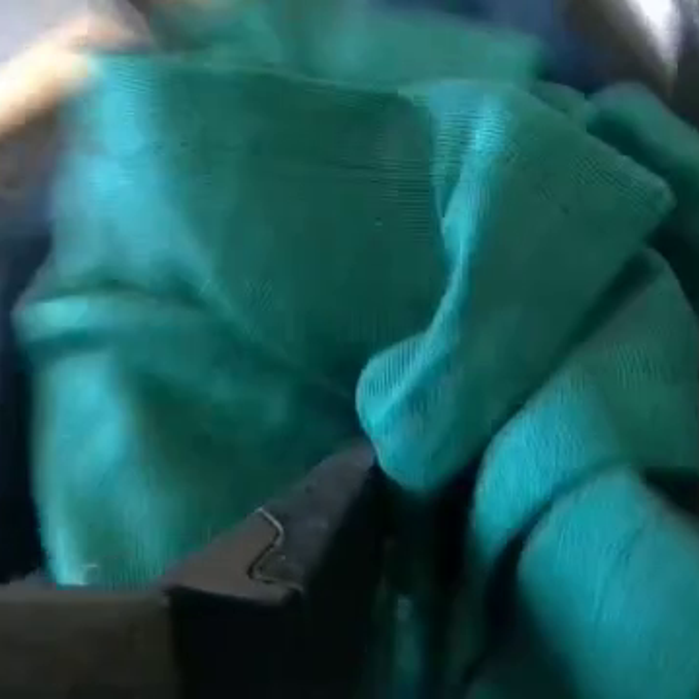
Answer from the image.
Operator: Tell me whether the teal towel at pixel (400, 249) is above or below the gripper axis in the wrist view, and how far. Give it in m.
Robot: 0.03 m up
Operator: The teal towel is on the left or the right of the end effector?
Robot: Left
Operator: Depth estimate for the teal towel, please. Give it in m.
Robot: About 0.11 m
